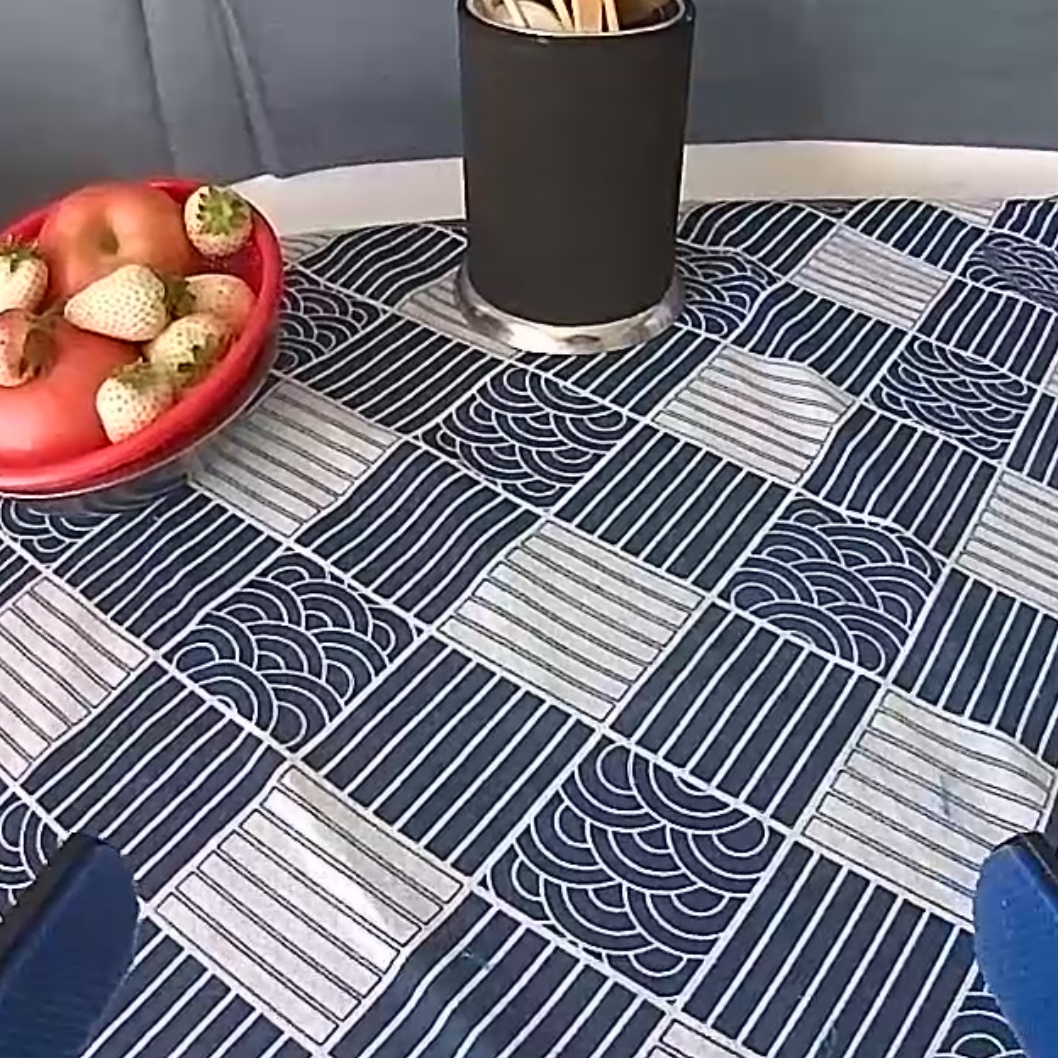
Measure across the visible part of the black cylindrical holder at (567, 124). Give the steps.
Actual size: about 9.9 cm
Edges: (464, 164), (679, 163)
Apparent size = sqrt((679 - 464)^2 + (164 - 163)^2) = 215 px
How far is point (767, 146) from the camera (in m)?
0.642
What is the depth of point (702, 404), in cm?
47.9
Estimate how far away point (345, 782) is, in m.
0.345
